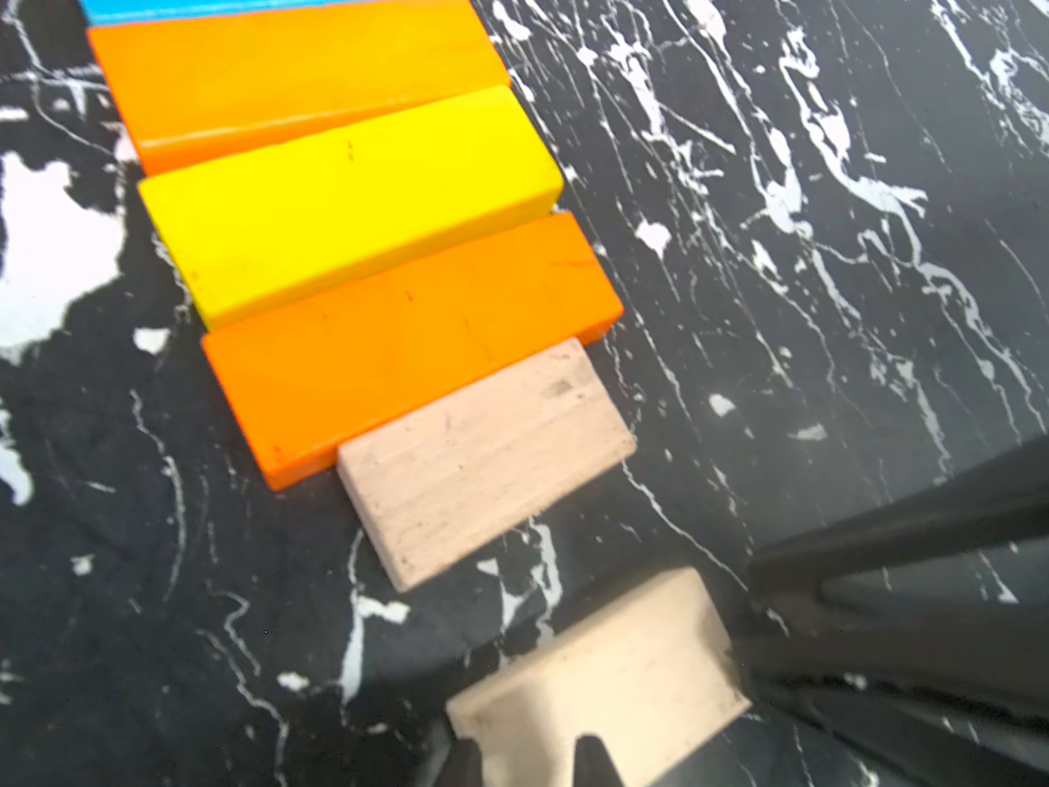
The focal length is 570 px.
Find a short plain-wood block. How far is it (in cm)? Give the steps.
Location: (489, 453)
Edges: (364, 523), (606, 392)
Apparent size = √((606 - 364)² + (523 - 392)²) = 275 px
True size ≈ 6.0 cm
Distance = focal length · true size / apparent size = 570 · 6.0 / 275 = 12.4 cm
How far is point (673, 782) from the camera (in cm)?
12.6
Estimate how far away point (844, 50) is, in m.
0.229
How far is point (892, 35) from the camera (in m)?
0.244
